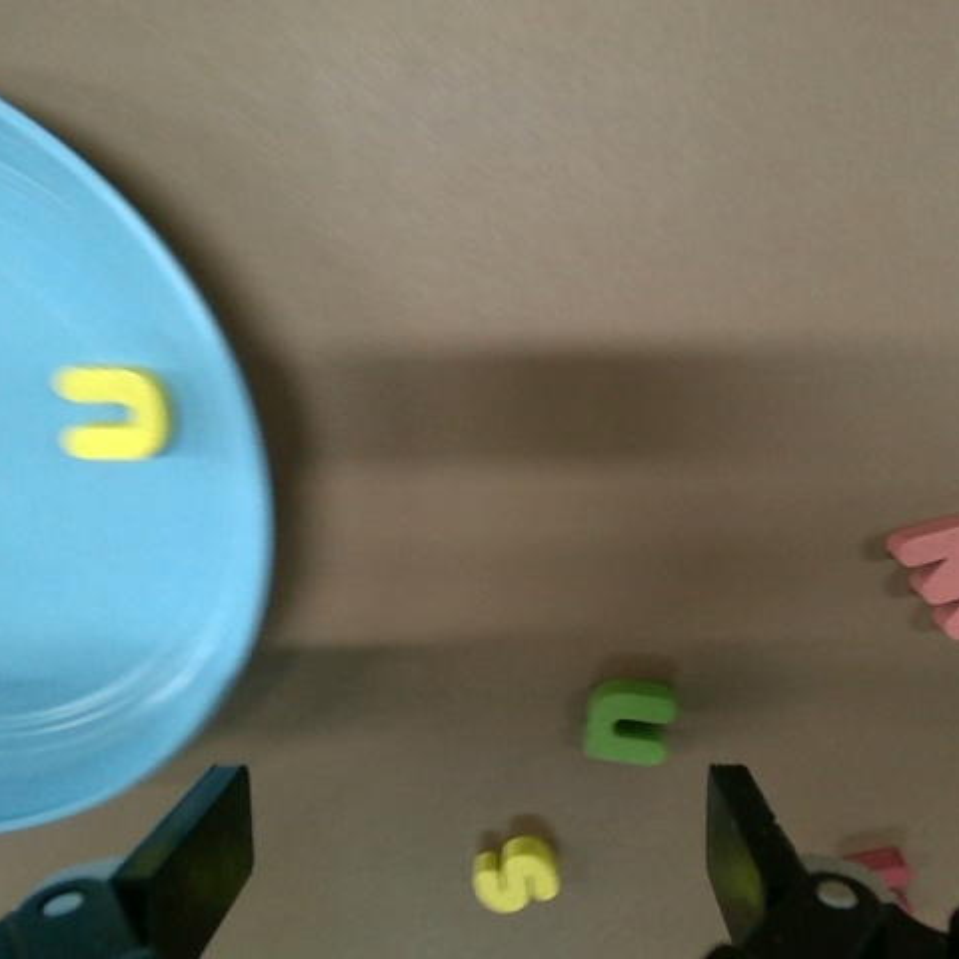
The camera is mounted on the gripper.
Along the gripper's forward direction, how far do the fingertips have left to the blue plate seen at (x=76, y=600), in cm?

4.8 cm

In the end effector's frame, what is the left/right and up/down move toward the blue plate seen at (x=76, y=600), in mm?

113 mm left / 28 mm up

